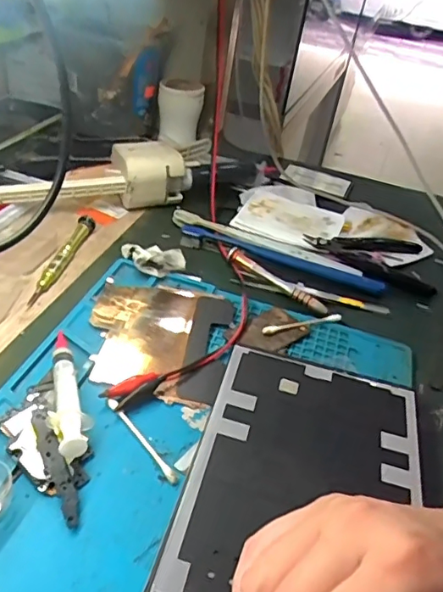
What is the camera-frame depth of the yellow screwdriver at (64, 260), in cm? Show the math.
Edges: (91, 217), (29, 307)
True size across the view ≈ 9.3 cm
Apparent size = √((91 − 29)² + (307 − 217)²) = 109 px
Focal length ≈ 530 px
Depth = focal length × true size ÷ apparent size = 530 × 9.3 ÷ 109 = 45.2 cm
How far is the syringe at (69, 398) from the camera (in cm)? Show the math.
Edges: (56, 340), (86, 452)
True size across the view ≈ 7.1 cm
Apparent size = √((86 − 56)² + (452 − 340)²) = 116 px
Depth = focal length × true size ÷ apparent size = 530 × 7.1 ÷ 116 = 32.4 cm
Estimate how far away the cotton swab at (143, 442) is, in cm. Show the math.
Edges: (109, 398), (176, 483)
True size across the view ≈ 6.3 cm
Apparent size = √((176 − 109)² + (483 − 398)²) = 108 px
Depth = focal length × true size ÷ apparent size = 530 × 6.3 ÷ 108 = 30.9 cm
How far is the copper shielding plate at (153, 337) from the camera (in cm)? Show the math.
Edges: (89, 322), (233, 322)
True size across the view ≈ 10.4 cm
Apparent size = 233 − 89 = 144 px
Depth = focal length × true size ÷ apparent size = 530 × 10.4 ÷ 144 = 38.3 cm
